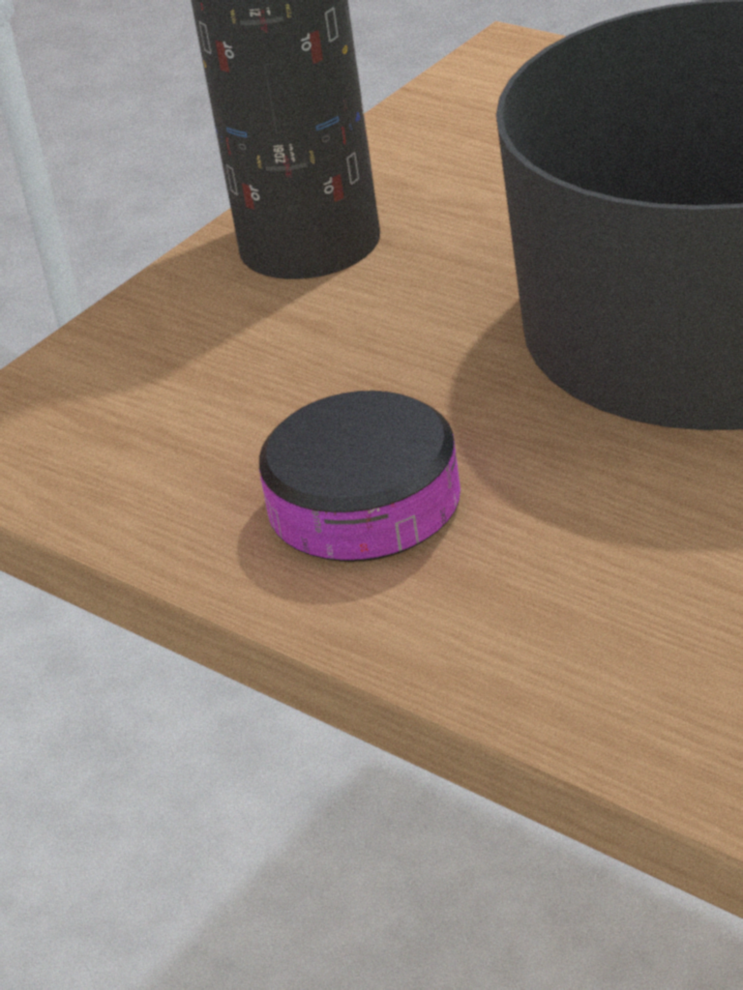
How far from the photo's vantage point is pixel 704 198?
1060 millimetres

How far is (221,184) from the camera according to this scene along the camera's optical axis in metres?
2.511

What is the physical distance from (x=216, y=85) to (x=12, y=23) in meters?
2.066

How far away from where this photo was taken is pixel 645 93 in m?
1.022

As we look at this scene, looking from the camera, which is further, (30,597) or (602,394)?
(30,597)

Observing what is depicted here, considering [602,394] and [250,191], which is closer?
[602,394]

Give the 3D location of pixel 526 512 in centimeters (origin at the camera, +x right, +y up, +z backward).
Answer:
(6.7, -0.8, -88.7)

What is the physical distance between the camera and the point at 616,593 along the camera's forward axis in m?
0.838

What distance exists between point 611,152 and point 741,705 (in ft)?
1.176

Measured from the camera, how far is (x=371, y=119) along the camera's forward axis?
119.4 centimetres

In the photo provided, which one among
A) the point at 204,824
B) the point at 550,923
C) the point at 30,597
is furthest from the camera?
the point at 30,597

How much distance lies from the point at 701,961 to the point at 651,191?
0.666 metres

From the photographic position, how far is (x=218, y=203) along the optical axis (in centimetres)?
247.4

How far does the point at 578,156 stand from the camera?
102.1cm

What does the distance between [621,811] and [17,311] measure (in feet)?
5.556

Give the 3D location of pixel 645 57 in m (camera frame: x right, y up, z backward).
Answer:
(0.135, 0.215, -1.011)

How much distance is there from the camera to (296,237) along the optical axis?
1047 mm

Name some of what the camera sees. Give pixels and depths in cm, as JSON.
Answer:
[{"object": "can", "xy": [360, 476], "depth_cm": 86.4}]
